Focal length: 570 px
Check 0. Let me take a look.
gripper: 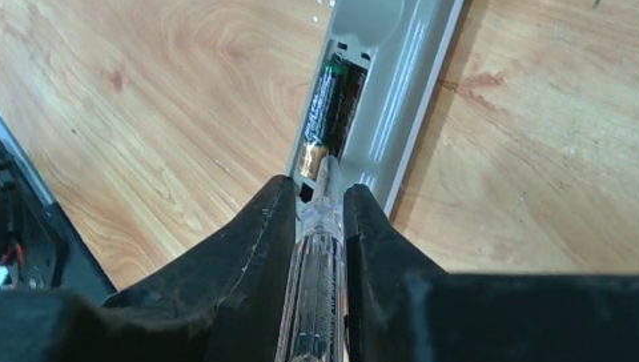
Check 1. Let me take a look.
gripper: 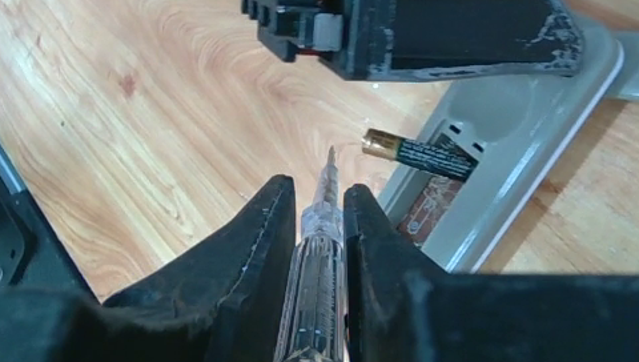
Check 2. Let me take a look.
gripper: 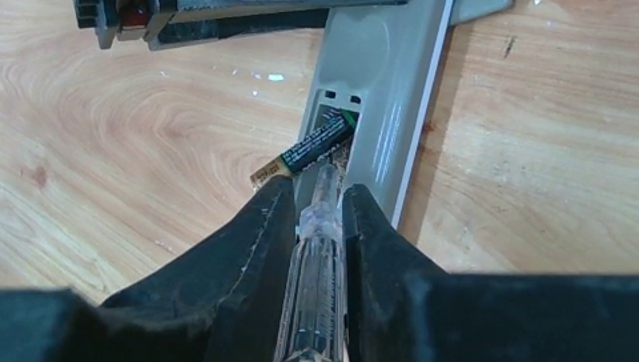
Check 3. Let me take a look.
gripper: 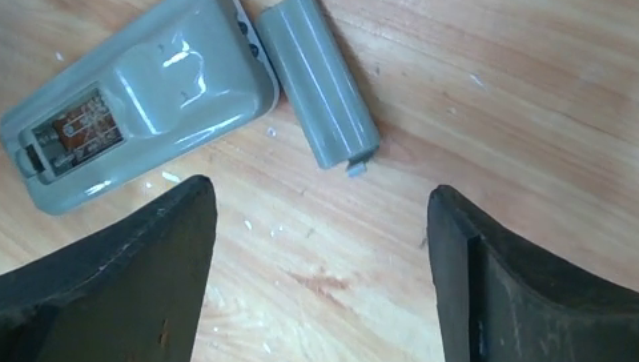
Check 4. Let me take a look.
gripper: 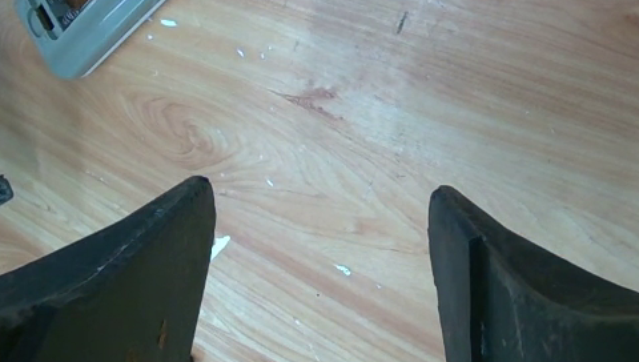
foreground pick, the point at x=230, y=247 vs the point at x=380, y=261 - the point at x=380, y=261
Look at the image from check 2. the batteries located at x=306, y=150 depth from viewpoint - 20.1 cm
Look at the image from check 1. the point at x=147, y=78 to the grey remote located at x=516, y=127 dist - 24.2 cm
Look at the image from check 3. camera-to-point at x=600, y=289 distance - 7.8 cm
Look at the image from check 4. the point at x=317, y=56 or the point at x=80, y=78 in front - the point at x=317, y=56
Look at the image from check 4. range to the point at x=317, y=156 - 22.2 cm
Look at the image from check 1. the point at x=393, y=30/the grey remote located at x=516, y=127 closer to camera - the point at x=393, y=30
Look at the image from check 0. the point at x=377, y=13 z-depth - 18.3 cm
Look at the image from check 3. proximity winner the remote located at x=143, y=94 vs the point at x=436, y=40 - the point at x=436, y=40
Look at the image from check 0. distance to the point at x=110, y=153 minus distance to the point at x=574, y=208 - 21.7 cm
